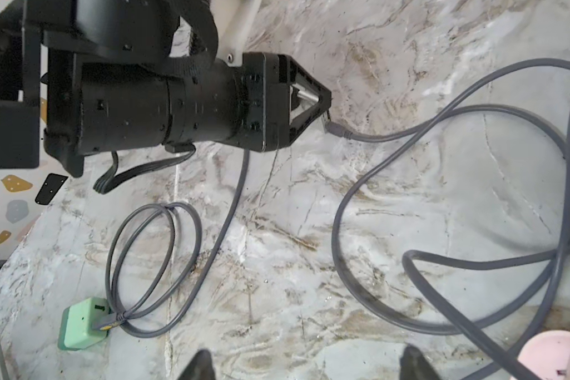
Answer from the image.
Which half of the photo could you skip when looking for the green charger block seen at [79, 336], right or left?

right

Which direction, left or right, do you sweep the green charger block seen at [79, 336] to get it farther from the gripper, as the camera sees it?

left

